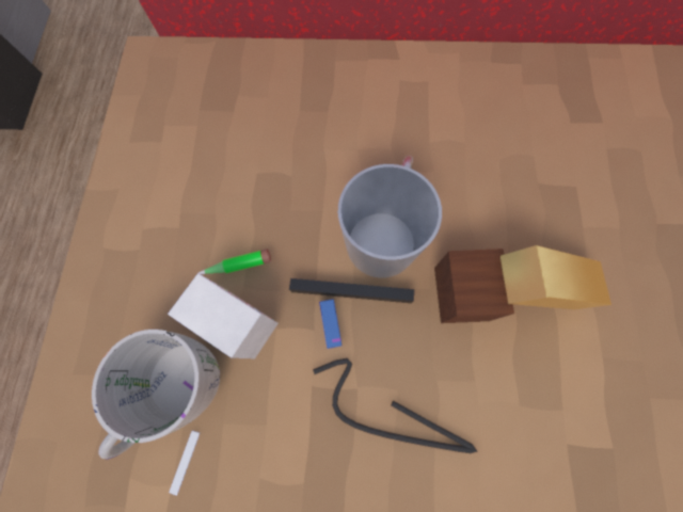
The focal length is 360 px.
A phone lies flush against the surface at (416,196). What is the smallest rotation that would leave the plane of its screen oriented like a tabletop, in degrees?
approximately 86°
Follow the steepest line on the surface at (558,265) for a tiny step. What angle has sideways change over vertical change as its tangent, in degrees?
approximately 56°
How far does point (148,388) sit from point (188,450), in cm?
approximately 7.9 cm
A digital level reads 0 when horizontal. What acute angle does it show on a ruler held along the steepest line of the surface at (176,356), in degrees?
approximately 0°
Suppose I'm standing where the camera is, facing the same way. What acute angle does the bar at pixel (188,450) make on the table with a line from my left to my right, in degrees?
approximately 74°
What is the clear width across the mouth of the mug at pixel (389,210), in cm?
approximately 9.2 cm
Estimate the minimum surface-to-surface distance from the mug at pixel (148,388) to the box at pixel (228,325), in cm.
approximately 1.2 cm
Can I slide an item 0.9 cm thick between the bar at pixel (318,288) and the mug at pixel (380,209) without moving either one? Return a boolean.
true
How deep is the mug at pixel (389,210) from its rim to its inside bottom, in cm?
approximately 10.1 cm
